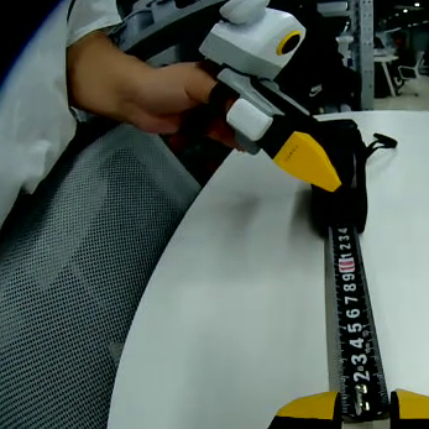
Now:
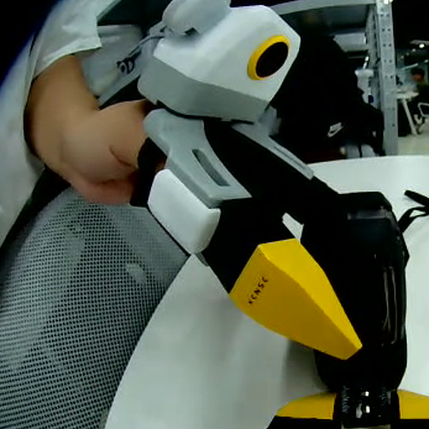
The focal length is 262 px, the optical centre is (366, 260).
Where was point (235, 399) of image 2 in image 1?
[255, 255]
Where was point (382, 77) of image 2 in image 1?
[361, 43]
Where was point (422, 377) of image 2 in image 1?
[380, 234]
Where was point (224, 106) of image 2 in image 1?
[261, 70]
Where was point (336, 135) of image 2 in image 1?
[317, 95]
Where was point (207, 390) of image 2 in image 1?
[232, 255]
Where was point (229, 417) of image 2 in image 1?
[250, 266]
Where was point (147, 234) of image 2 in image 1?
[170, 170]
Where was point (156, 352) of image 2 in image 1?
[186, 245]
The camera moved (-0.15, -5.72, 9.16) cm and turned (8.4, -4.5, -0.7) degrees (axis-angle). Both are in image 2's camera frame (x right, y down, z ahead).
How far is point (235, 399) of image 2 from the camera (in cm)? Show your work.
In image 1: (255, 255)
Lens distortion: too large to triangulate
Depth by eye ≈ 12.7 cm
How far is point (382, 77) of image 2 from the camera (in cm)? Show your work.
In image 1: (361, 43)
Lens distortion: too large to triangulate
Depth by eye ≈ 78.7 cm
